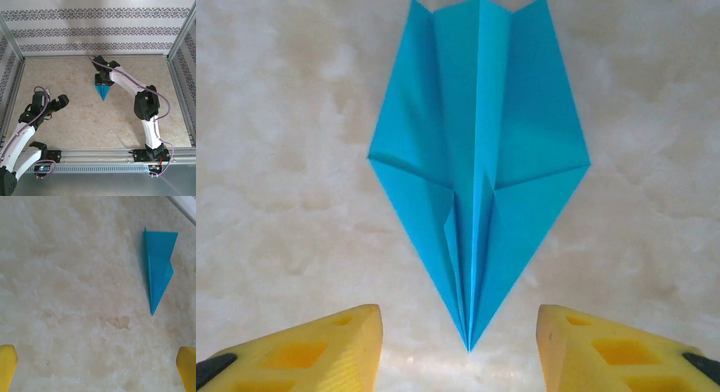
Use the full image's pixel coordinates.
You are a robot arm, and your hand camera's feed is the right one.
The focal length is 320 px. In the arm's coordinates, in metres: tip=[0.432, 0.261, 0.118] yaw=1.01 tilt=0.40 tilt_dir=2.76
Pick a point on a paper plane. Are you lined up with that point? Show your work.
Paper plane: at (479, 163)
Going straight down, the gripper lands at: (470, 254)
Gap right in the image ≈ 0.005 m
Gap up in the image ≈ 0.050 m
Image right, in the arm's axes = (cos(yaw), sin(yaw)) = (cos(1.01), sin(1.01)) = (0.532, 0.847)
Image up, in the arm's axes = (-sin(yaw), cos(yaw)) = (-0.847, 0.532)
Move = gap right × image right + gap up × image up = 0.005 × (0.532, 0.847) + 0.050 × (-0.847, 0.532) = (-0.040, 0.031) m
New position = tip + move = (0.432, 0.261) + (-0.040, 0.031) = (0.392, 0.292) m
Distance to move = √((-0.040)² + 0.031²) = 0.051 m
Lined up (within 0.02 m)? 0.051 ≥ 0.02, so no
